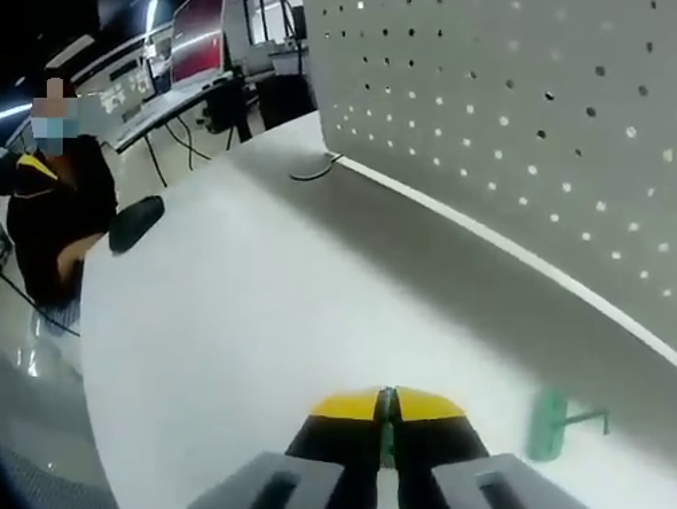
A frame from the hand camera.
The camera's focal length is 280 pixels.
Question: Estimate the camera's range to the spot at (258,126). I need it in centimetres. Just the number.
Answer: 285.5

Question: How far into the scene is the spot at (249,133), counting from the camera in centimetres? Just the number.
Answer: 70.1

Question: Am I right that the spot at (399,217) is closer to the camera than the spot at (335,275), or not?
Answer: no

